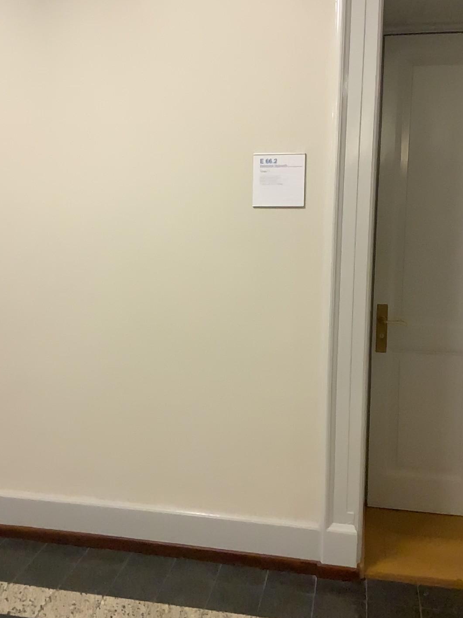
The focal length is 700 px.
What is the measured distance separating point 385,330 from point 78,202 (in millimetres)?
1586

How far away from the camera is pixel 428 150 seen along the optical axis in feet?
10.7

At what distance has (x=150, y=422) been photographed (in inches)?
122

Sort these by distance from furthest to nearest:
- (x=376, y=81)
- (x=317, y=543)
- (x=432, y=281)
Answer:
(x=432, y=281)
(x=317, y=543)
(x=376, y=81)

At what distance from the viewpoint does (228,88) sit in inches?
110

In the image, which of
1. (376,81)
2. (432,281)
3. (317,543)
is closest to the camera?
(376,81)

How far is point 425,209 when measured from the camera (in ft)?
10.9

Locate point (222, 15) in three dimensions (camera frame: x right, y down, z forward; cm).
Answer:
(-4, -117, 275)

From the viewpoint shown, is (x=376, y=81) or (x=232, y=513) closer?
(x=376, y=81)

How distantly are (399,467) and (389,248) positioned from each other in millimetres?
1092

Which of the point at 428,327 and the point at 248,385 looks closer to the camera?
the point at 248,385

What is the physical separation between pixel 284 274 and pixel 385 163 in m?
0.89

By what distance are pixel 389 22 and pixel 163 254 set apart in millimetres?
1417

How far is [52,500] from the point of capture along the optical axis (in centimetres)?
321

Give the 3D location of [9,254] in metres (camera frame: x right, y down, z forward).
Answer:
(-0.99, -0.24, 3.09)

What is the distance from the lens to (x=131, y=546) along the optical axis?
3.13 metres

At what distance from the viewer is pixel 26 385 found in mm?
3169

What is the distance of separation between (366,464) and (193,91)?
1.73 meters

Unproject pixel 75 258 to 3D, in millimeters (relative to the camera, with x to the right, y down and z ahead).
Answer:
(-684, -222, 3030)

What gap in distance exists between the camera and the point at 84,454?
3.17m

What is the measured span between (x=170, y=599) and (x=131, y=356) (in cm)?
98

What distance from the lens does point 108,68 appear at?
2876mm

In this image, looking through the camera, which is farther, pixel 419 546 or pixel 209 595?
pixel 419 546
